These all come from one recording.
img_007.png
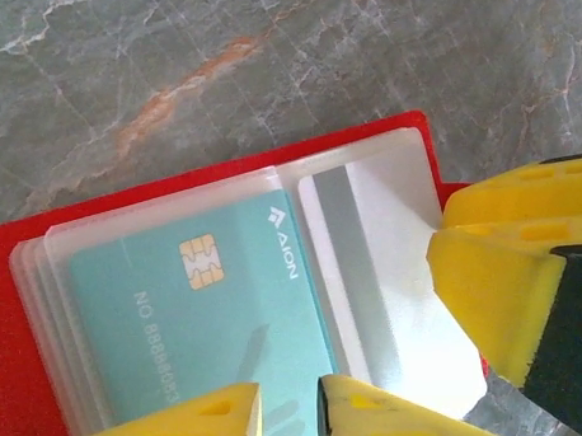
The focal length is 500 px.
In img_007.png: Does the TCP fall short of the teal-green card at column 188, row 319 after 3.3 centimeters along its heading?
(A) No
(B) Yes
A
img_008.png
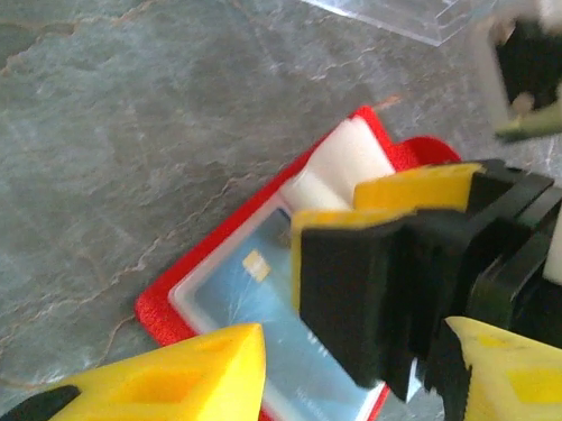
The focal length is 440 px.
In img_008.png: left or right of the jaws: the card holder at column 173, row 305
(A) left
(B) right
A
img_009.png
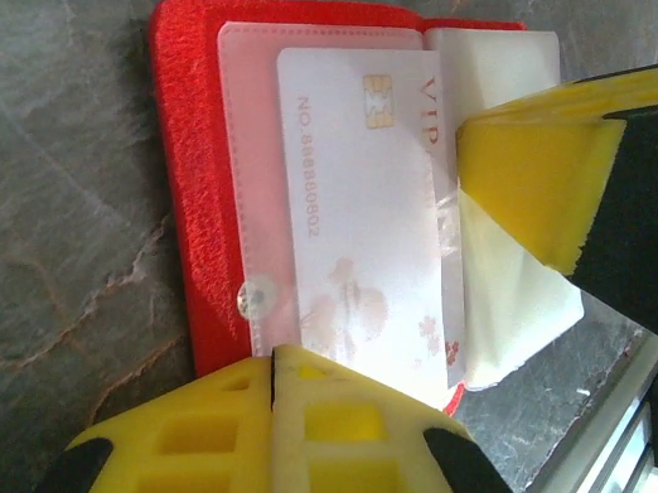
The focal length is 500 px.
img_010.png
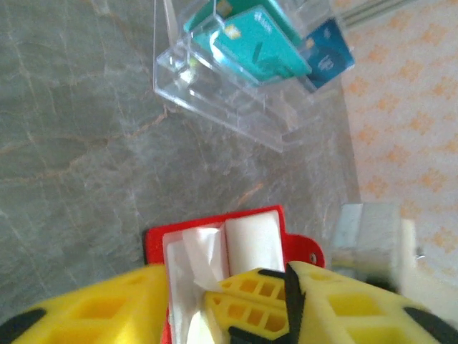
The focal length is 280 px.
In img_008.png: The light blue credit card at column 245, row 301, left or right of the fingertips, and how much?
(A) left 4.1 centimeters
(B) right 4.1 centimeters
A
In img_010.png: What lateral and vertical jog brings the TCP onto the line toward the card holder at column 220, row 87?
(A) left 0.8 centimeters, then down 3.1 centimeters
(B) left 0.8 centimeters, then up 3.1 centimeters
B
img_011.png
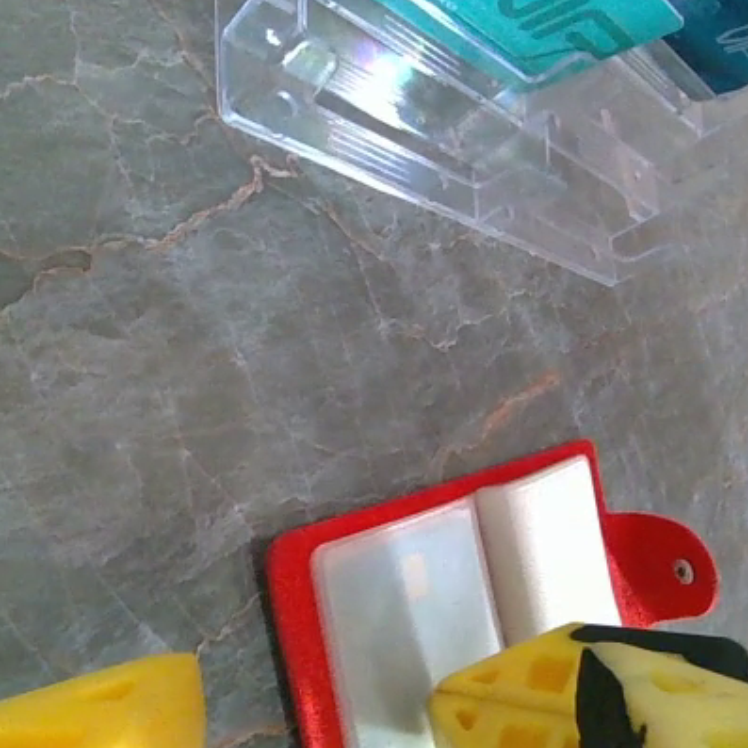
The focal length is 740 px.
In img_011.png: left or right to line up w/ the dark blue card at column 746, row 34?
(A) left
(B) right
B
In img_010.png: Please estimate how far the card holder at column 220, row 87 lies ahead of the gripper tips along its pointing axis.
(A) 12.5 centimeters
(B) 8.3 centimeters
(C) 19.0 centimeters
C
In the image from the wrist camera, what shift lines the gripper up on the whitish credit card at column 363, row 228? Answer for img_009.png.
right 1.7 centimeters, then up 1.9 centimeters
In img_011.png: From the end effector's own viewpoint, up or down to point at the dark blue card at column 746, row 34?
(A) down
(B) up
B
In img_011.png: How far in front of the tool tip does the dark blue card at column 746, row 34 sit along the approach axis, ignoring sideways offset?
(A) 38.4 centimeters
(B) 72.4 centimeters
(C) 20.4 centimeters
C
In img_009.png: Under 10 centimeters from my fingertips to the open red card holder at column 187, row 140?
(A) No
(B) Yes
B
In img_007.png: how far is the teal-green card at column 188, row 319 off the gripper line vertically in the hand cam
up 0.5 centimeters
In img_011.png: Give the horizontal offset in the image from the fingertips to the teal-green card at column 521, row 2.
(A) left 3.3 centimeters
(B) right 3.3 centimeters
B
